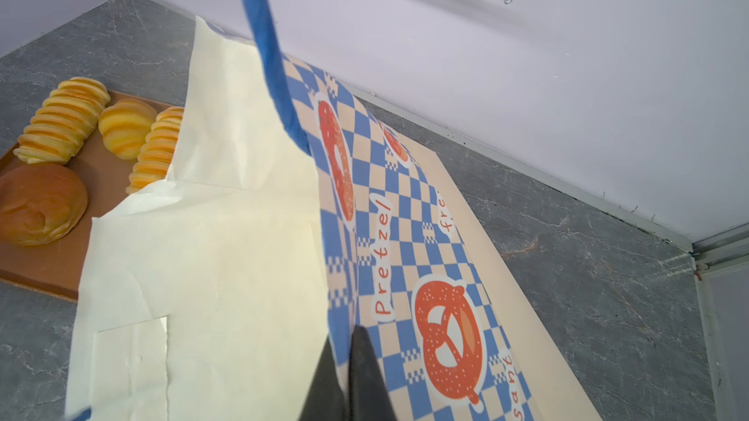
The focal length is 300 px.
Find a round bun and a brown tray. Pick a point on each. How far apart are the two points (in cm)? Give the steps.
Round bun: at (39, 202), depth ≈ 34.1 cm
Brown tray: at (45, 268), depth ≈ 34.5 cm
Difference across the image ≈ 7.1 cm
Depth difference = 34.5 − 34.1 = 0.4 cm
Distance = √(difference across the image² + depth difference²) = √(7.1² + 0.4²) = 7.1 cm
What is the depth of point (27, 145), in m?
0.383
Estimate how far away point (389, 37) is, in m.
0.480
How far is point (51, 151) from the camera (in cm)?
38.6
